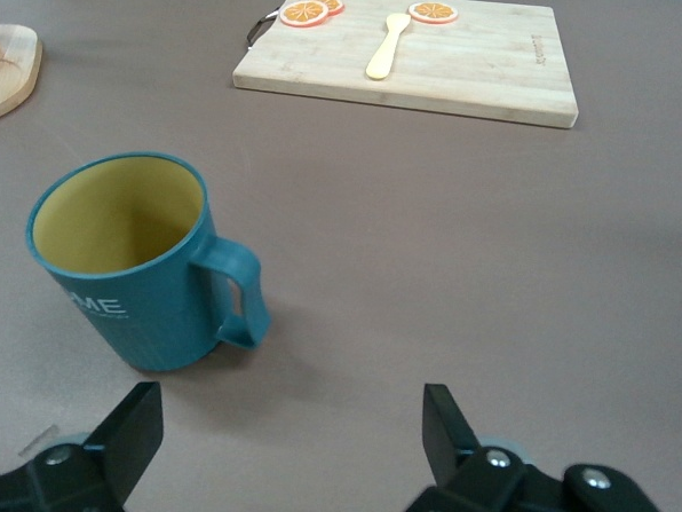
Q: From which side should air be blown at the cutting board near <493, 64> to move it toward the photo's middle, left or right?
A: right
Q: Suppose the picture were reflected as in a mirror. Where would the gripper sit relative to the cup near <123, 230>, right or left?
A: left
